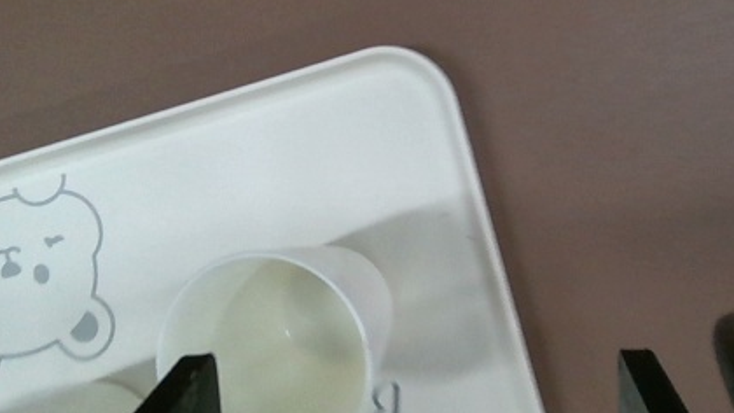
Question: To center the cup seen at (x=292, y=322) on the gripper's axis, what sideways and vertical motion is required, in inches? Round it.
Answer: It's 3 inches left and 2 inches down.

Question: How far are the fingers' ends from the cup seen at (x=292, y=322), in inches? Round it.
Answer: ~6 inches.

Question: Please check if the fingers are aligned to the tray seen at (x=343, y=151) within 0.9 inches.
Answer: No.

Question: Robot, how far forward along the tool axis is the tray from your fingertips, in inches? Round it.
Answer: ~6 inches.

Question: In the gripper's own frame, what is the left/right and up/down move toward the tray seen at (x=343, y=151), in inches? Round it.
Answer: Left 2 inches, then up 1 inch.

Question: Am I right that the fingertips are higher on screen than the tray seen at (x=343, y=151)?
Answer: No.

